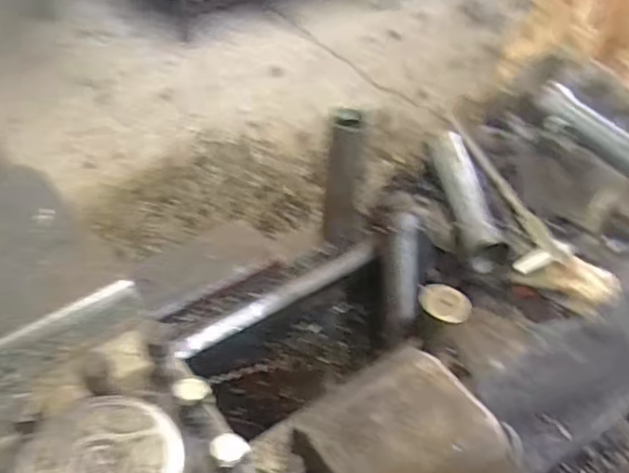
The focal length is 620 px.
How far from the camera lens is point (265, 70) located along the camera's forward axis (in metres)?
2.505

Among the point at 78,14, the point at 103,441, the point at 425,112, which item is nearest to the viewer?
the point at 103,441

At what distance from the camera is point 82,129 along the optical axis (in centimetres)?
212.1

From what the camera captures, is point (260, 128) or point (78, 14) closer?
point (260, 128)

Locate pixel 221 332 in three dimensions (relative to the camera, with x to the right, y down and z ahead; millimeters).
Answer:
(-103, 107, 689)

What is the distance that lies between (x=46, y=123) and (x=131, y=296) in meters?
1.750

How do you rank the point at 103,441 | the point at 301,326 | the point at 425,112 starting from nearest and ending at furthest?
the point at 103,441 < the point at 301,326 < the point at 425,112

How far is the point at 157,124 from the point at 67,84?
514 mm

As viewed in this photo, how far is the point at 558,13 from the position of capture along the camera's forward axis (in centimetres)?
183.1

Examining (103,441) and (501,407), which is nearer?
(103,441)

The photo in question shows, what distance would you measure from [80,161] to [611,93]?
172.6cm

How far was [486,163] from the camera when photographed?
0.768 meters

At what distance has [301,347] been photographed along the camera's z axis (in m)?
0.751

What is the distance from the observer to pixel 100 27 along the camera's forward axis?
8.364 feet

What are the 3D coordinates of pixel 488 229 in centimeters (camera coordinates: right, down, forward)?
(19.9, -0.8, 70.3)

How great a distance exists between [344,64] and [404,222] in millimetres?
1861

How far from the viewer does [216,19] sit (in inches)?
104.05

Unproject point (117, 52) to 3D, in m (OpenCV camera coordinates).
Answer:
(-0.785, -0.733, 2.463)

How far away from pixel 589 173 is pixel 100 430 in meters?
0.577

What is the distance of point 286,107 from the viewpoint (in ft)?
7.722

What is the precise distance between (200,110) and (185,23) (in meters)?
0.474

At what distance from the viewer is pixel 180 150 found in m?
2.082

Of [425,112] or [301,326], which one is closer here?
[301,326]
